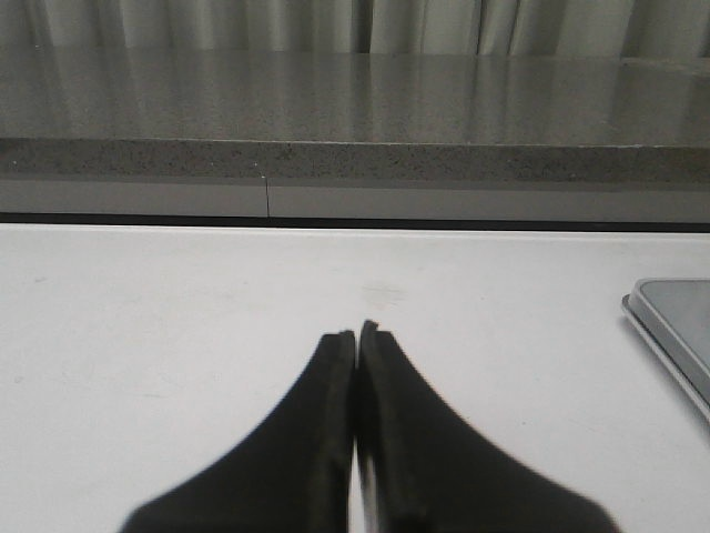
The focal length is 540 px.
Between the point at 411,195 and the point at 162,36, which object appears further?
the point at 162,36

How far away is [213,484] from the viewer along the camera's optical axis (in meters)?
0.063

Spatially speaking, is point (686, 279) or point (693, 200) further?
point (693, 200)

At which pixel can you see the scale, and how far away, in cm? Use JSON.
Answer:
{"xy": [672, 322], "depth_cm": 38.0}

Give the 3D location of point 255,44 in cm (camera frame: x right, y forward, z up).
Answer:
(-20.6, 112.5, 40.5)

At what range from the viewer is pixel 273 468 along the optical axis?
0.221 ft

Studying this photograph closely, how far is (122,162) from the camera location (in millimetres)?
550

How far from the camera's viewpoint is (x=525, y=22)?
42.47 inches

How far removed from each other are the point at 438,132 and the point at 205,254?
27.0 cm

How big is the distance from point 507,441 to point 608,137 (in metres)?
0.371

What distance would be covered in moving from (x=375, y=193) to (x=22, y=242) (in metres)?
0.359

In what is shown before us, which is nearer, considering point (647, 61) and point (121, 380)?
point (121, 380)

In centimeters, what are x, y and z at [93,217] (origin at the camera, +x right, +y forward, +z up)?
(-28.3, 59.2, 2.7)

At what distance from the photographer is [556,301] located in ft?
1.527

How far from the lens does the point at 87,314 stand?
1.438 feet

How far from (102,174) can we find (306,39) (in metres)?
0.688

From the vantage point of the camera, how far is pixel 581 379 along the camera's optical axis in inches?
14.84

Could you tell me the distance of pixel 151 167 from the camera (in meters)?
0.552
